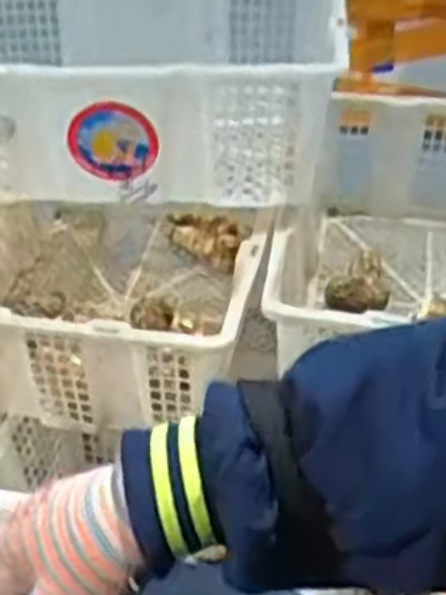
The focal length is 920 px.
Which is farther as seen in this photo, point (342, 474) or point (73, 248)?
point (73, 248)

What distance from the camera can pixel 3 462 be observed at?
0.919 meters

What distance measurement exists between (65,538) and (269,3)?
0.917m

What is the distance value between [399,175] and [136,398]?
1.862 ft

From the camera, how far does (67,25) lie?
4.001ft

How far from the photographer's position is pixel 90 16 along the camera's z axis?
1.207 metres

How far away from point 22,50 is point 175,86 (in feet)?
1.383

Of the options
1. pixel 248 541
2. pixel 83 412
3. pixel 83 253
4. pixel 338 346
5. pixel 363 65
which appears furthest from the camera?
pixel 363 65

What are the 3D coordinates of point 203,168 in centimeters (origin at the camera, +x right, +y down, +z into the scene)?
(-2.1, -13.5, 98.4)

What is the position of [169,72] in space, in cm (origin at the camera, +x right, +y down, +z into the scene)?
(-5.3, -21.6, 90.7)

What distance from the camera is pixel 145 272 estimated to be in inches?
46.47

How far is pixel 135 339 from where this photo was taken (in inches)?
33.11

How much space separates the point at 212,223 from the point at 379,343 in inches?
32.21

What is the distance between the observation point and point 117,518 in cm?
39.4

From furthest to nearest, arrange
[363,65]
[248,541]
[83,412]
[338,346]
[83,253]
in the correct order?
[363,65], [83,253], [83,412], [338,346], [248,541]

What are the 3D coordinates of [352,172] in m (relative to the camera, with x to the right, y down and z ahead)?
(0.175, -0.169, 1.298)

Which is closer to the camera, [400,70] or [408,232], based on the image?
[408,232]

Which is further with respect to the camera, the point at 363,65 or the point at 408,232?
the point at 363,65

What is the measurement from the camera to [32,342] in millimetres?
875

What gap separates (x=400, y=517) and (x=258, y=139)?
660mm

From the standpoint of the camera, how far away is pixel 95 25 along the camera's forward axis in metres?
1.219

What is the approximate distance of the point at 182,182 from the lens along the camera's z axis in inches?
38.46

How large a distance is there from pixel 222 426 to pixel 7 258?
2.593ft
